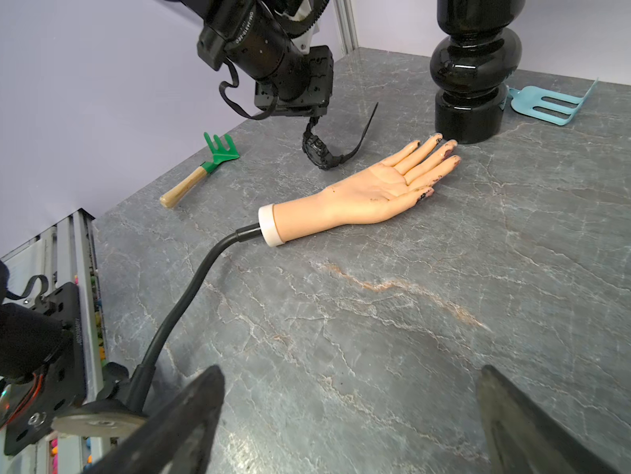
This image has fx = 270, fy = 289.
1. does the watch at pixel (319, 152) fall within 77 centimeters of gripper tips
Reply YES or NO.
YES
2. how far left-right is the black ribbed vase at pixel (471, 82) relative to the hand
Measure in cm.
Right by 14 centimeters
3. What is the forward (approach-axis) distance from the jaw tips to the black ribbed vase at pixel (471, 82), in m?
~0.29 meters
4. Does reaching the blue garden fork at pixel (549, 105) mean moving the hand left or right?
Right
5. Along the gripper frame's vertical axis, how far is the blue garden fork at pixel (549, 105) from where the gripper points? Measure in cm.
Up by 7 centimeters
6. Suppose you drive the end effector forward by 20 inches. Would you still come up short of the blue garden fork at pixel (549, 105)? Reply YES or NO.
NO
